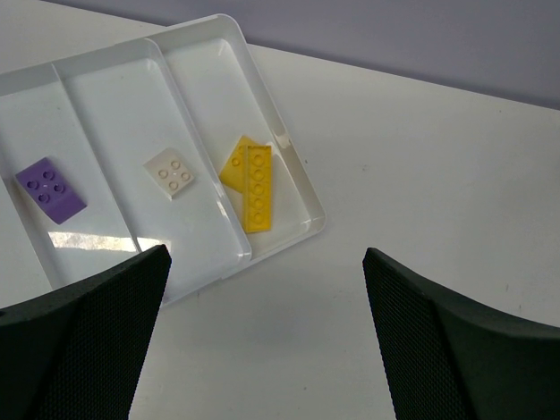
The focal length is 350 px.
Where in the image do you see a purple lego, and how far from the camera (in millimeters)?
(50, 189), 335 millimeters

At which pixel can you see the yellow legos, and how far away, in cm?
(251, 184), 38.6 cm

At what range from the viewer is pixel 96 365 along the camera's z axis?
0.303 ft

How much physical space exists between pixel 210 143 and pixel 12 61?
21.5cm

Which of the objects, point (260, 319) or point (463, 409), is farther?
point (260, 319)

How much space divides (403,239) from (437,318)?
402 mm

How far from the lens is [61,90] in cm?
36.4

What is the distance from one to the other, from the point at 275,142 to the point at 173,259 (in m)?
0.18

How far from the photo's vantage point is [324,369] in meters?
0.41

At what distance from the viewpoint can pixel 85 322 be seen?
8.7 cm

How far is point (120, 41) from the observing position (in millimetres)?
362

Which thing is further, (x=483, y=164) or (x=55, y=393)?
(x=483, y=164)

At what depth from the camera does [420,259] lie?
1.527ft

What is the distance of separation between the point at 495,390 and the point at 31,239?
1.254ft

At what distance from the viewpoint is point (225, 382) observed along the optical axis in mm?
375

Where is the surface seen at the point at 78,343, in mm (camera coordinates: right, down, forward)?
(-49, 32, 84)

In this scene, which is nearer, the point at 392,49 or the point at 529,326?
the point at 529,326

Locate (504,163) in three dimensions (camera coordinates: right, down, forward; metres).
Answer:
(0.344, -0.072, 0.531)

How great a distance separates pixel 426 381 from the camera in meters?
0.09

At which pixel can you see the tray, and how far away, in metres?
(289, 160), 0.417 metres

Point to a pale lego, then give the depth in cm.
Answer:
(170, 172), 36.9 cm
